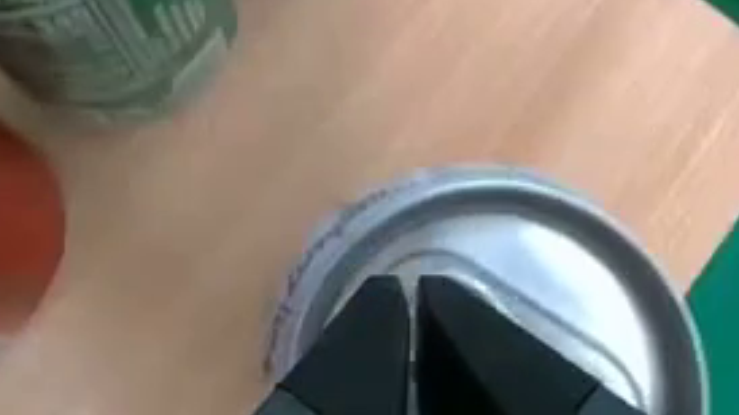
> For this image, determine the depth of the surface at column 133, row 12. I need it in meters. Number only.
0.16
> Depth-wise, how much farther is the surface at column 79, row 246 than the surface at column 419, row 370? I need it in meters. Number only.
0.13
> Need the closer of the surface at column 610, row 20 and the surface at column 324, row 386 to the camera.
surface at column 324, row 386
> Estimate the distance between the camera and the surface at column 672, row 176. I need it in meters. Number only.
0.25
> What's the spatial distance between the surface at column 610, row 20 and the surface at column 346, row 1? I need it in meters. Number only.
0.08
